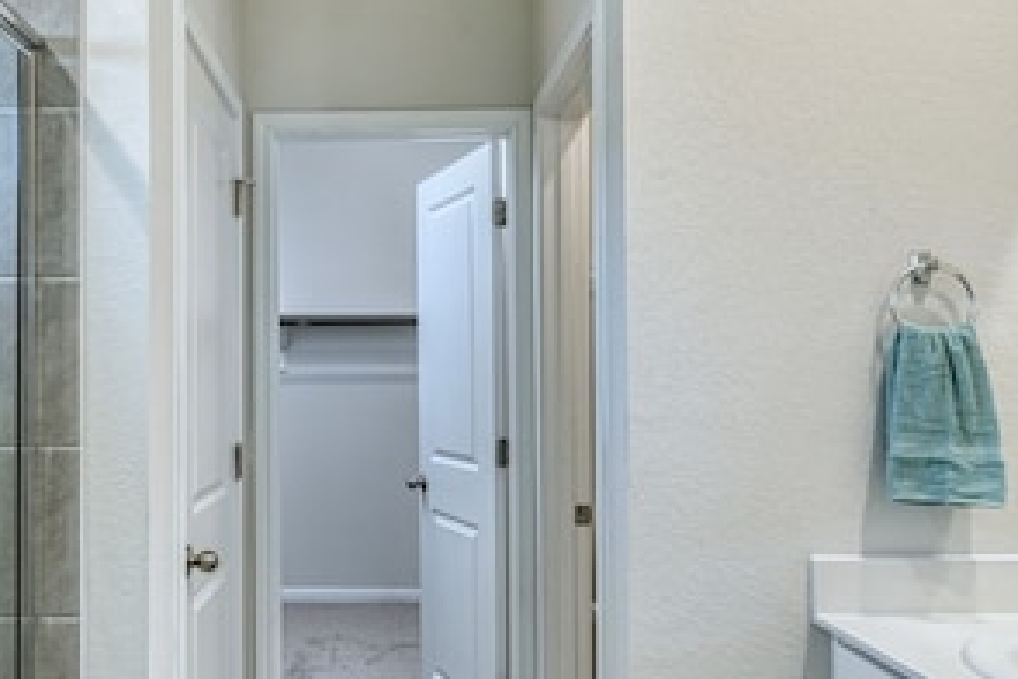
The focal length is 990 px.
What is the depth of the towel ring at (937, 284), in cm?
173.1
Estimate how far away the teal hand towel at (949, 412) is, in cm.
167.6
